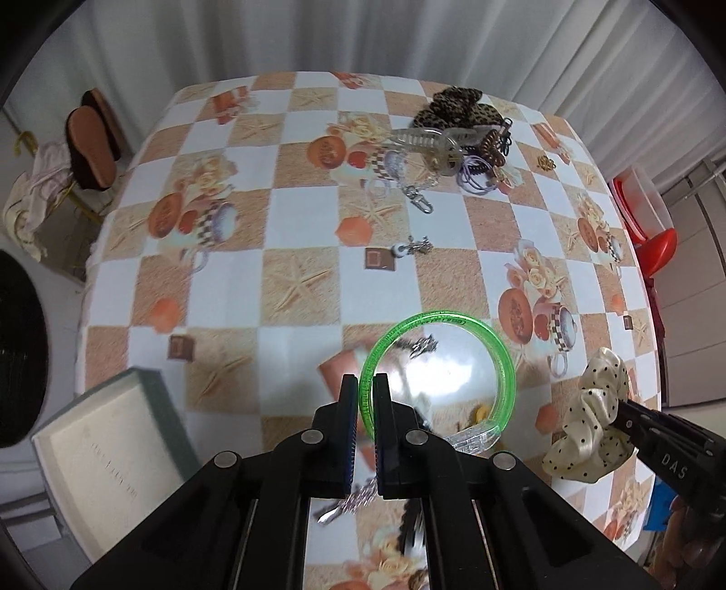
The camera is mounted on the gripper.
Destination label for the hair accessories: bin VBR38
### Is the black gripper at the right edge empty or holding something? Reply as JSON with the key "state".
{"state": "holding something"}

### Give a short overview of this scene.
A table with a checked, printed cover has hair accessories and small shiny items scattered on it. Black robot grippers reach in from the lower and right edges, and pale curtains hang behind the table.

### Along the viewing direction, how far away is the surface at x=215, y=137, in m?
I'd say 0.245 m.

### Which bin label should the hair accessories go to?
Bin VBR38

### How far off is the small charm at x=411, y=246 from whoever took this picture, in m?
I'd say 0.232 m.

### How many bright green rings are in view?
Just one

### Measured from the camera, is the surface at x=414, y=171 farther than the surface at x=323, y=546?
yes

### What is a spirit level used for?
It is used to check whether a surface is perfectly horizontal or vertical.

